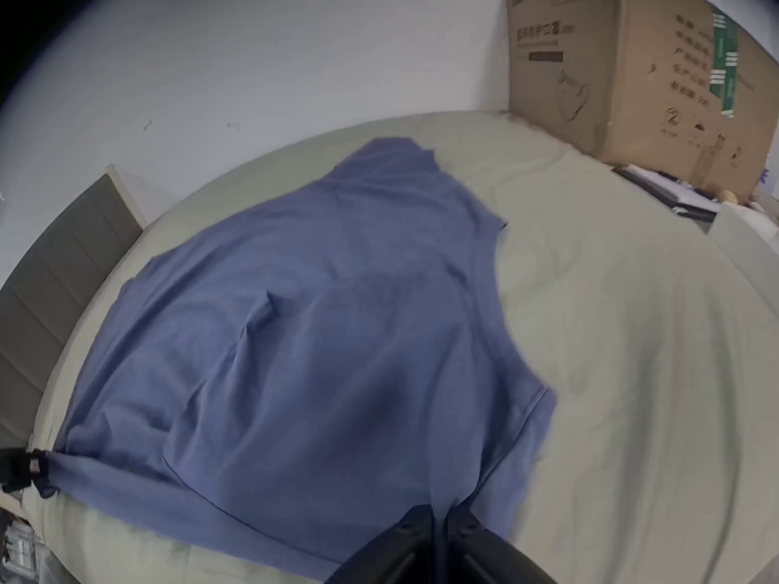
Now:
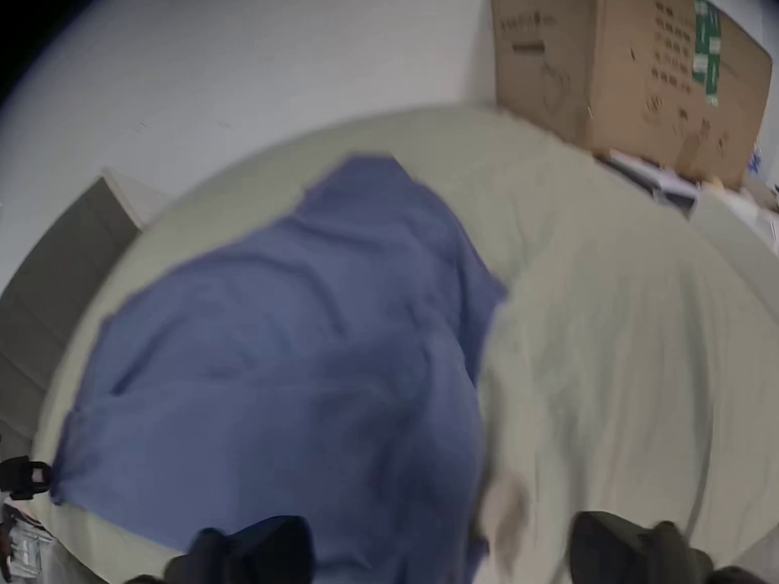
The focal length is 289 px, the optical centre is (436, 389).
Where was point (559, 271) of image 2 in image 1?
[588, 285]
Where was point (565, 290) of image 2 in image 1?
[595, 305]
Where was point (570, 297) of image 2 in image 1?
[600, 312]
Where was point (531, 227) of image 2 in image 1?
[558, 237]
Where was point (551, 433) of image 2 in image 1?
[586, 455]
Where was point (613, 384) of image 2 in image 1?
[644, 404]
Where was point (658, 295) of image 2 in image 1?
[683, 312]
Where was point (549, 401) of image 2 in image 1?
[584, 421]
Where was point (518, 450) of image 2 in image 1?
[554, 473]
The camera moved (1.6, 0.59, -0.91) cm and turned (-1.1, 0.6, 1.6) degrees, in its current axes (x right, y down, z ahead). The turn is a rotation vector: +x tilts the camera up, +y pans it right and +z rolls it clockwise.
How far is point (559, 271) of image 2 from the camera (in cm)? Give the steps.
Match in image 1: (588, 285)
Lens distortion: too large to triangulate
Depth ≈ 20.2 cm
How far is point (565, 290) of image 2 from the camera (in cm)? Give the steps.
Match in image 1: (595, 305)
Lens distortion: too large to triangulate
Depth ≈ 19.3 cm
